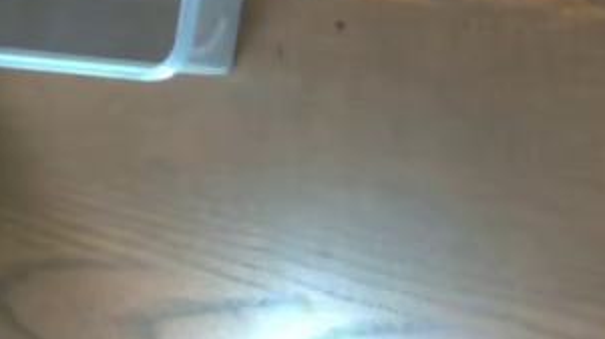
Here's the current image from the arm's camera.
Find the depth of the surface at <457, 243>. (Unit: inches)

The surface at <457, 243> sits about 14.5 inches away.

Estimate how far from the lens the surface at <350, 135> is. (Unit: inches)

15.0 inches.

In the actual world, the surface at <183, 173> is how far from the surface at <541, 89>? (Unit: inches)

~8.5 inches

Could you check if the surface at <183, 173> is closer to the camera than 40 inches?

yes

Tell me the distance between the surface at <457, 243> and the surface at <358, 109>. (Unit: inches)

Close to 3.7 inches.

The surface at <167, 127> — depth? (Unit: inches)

16.0 inches or so.

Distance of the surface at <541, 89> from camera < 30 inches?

yes

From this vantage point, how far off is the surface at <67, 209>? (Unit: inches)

It's roughly 16.8 inches from the lens.

